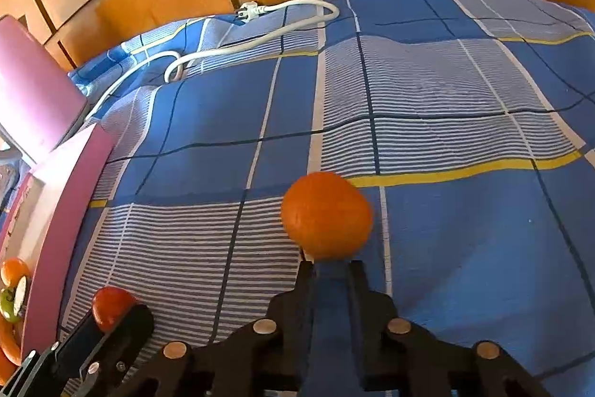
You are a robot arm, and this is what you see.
> the spot where the red tomato at x=111, y=302 is: what camera-relative move (left/right, up/down, forward/back) gets the cloth at x=531, y=156 there?
23.1 centimetres to the left, then 7.8 centimetres down, then 3.1 centimetres back
> To reach the orange at x=325, y=212, does the red tomato at x=111, y=302 need to go left or right, judging by the image?
right
> vertically in the picture, does the orange at x=325, y=212 go down or up to reach the red tomato at x=111, y=302?
down
